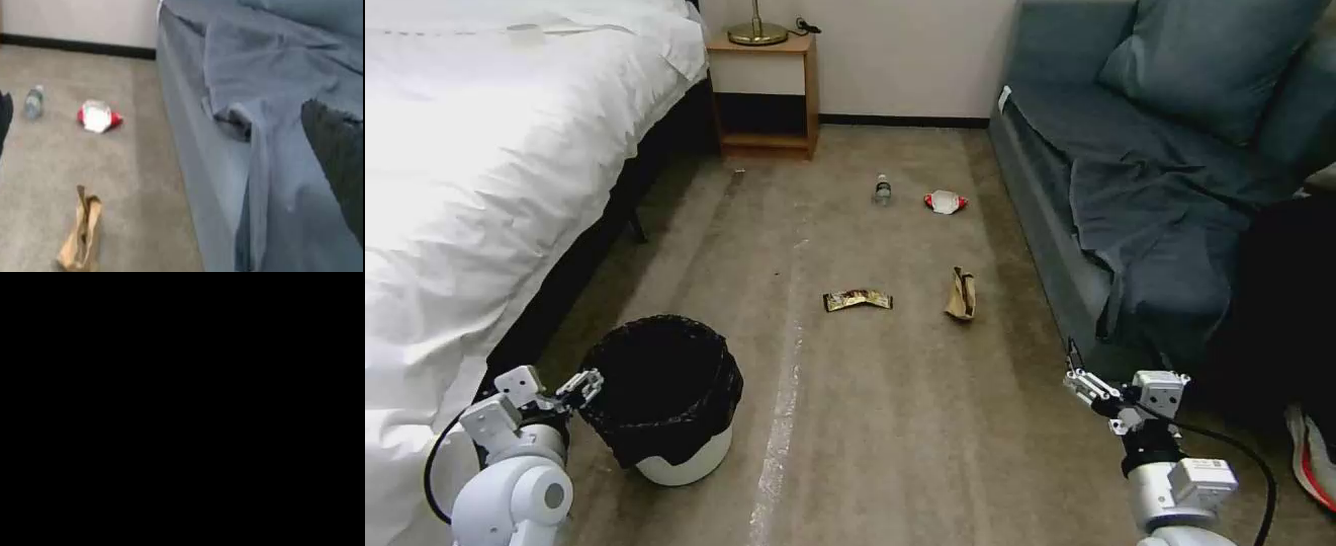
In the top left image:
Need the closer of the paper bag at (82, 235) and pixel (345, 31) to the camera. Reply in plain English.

In the depth comparison of the paper bag at (82, 235) and pixel (345, 31), the closer one is the paper bag at (82, 235).

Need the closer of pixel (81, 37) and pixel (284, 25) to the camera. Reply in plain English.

In the depth comparison of pixel (81, 37) and pixel (284, 25), the closer one is pixel (284, 25).

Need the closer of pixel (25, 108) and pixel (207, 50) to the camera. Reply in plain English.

In the depth comparison of pixel (25, 108) and pixel (207, 50), the closer one is pixel (207, 50).

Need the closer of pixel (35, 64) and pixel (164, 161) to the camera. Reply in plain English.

In the depth comparison of pixel (35, 64) and pixel (164, 161), the closer one is pixel (164, 161).

